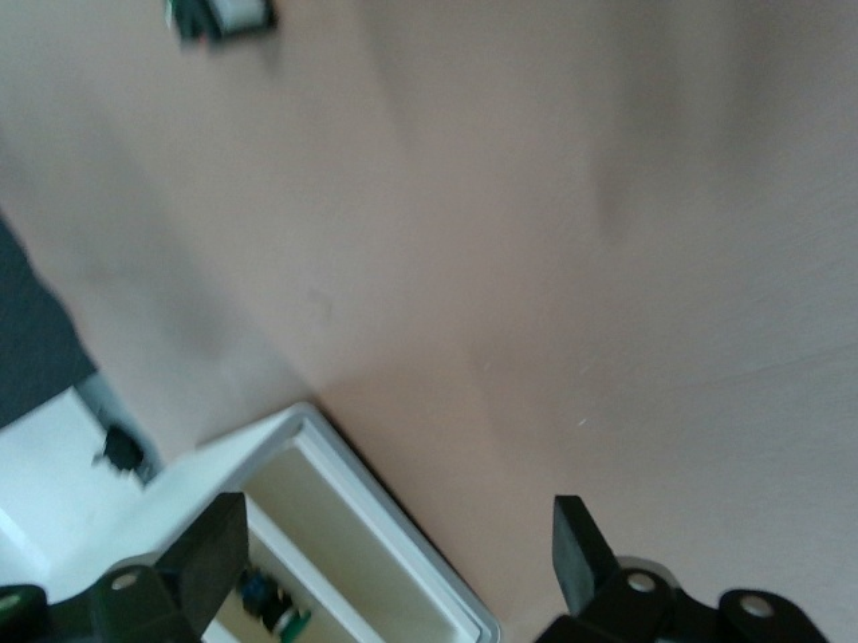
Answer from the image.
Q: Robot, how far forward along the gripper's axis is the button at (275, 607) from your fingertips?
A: Approximately 271 millimeters.
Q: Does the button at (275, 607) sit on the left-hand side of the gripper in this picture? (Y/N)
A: Y.
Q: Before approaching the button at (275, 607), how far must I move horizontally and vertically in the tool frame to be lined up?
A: 129 millimeters to the left / 209 millimeters down.
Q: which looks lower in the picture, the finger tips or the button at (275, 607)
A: The button at (275, 607).
